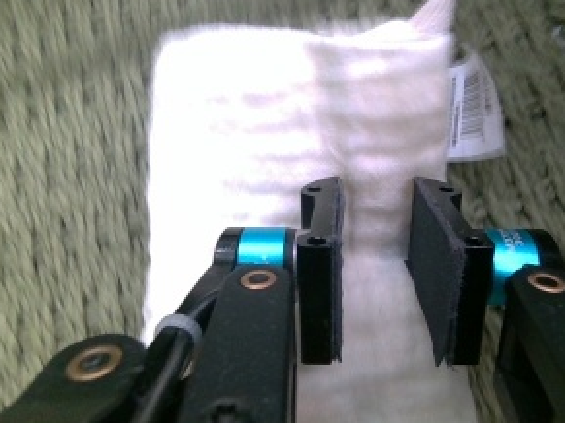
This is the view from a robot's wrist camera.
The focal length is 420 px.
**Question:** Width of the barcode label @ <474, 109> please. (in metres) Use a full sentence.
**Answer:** The barcode label @ <474, 109> is roughly 0.014 m across.

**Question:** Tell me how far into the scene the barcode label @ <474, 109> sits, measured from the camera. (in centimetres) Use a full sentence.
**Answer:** The depth of the barcode label @ <474, 109> is 12.8 cm.

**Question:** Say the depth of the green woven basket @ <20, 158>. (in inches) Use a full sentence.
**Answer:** The distance between the lens and the green woven basket @ <20, 158> is 5.6 in.

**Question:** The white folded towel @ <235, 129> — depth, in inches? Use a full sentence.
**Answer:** The white folded towel @ <235, 129> lies at roughly 5.2 in from the camera.

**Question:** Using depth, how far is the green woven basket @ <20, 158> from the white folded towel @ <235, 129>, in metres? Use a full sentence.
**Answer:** As the crow flies, the green woven basket @ <20, 158> to the white folded towel @ <235, 129> is 0.077 m.

